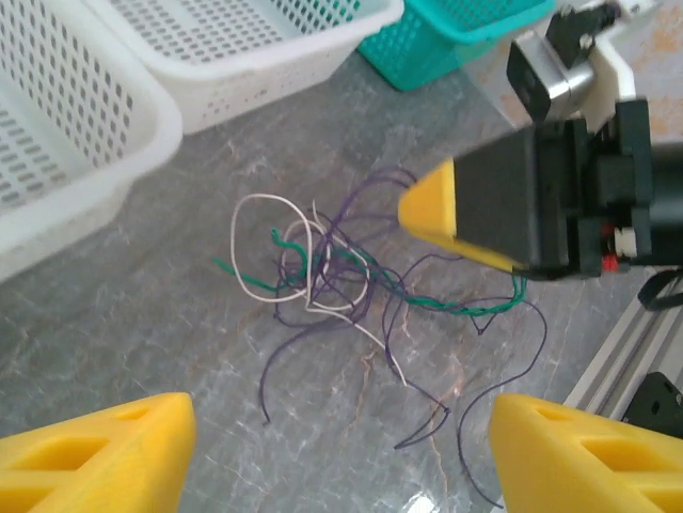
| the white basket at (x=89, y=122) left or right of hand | left |
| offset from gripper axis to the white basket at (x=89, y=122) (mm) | left by 171 / up by 32 |
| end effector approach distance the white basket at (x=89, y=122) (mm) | 219 |
